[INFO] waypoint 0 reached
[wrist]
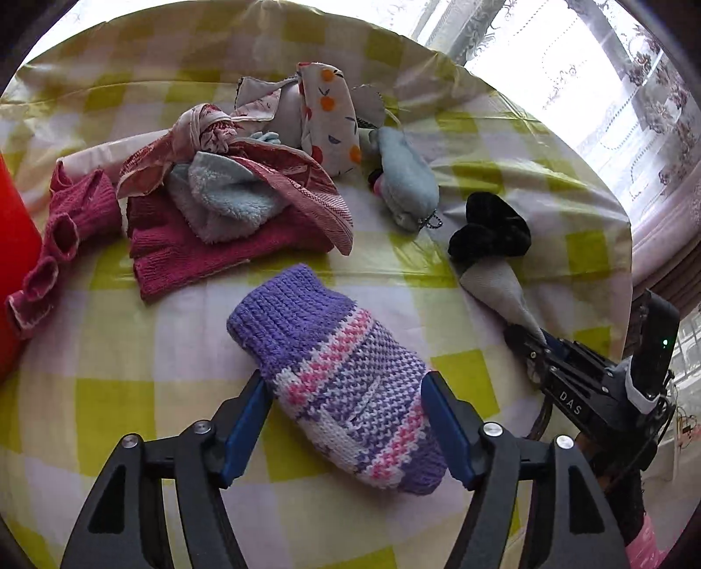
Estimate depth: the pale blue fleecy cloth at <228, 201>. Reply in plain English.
It's about 13.7 cm away.
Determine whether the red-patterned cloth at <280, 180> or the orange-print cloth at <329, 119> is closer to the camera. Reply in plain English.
It's the red-patterned cloth.
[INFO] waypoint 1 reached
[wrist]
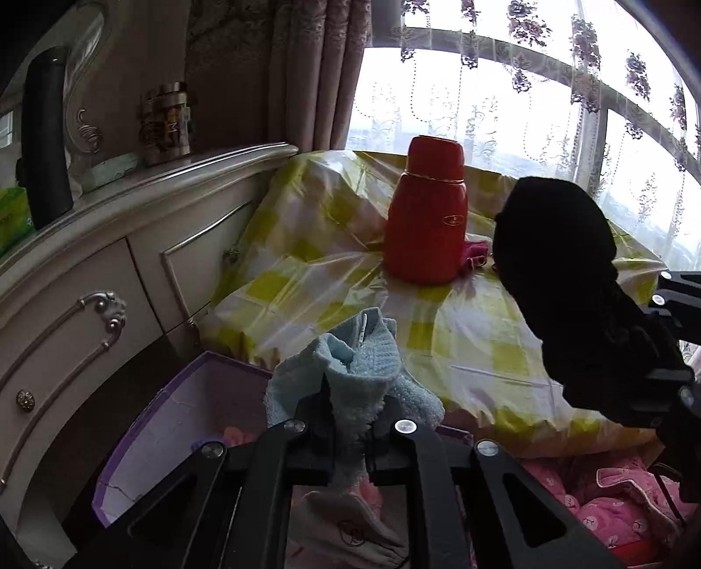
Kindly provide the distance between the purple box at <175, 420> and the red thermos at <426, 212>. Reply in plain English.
Roughly 42.6 cm in a straight line.
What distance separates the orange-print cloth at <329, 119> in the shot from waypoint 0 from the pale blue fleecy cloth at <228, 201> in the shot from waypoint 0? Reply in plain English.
About 13.4 cm.
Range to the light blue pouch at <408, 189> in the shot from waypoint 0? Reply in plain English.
The camera is 20.8 cm from the light blue pouch at <408, 189> in the shot from waypoint 0.
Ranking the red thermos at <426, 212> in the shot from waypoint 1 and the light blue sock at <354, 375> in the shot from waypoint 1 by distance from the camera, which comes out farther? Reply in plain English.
The red thermos is the farther one.
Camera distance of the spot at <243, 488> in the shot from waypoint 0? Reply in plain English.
Close to 10.0 cm.
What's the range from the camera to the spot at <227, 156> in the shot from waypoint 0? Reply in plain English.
Around 14.9 cm.
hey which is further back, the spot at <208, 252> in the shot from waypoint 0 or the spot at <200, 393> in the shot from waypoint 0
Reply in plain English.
The spot at <208, 252> in the shot from waypoint 0 is further.
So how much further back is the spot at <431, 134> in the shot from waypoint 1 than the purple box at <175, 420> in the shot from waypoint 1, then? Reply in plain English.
Just about 36.9 cm.
